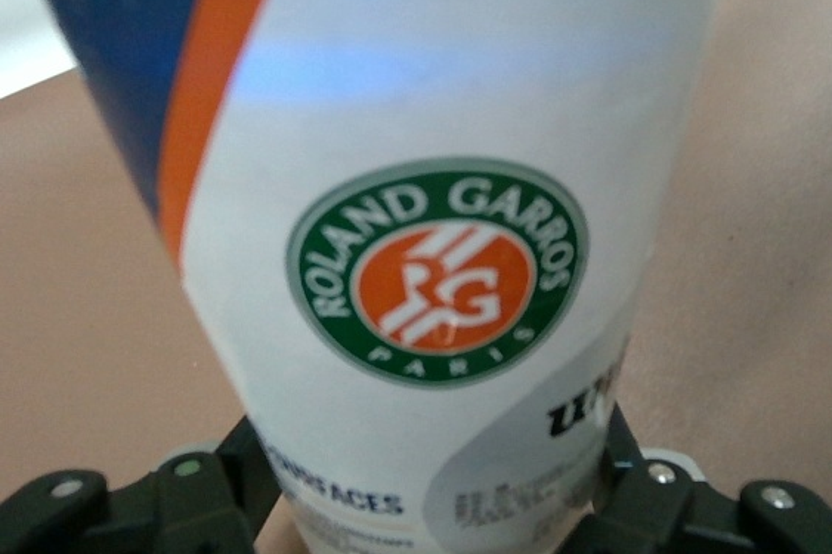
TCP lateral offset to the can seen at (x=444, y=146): 7 mm to the right.
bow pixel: Not in frame.
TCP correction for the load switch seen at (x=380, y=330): Can't see any load switch.
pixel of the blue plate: Blue plate not visible.
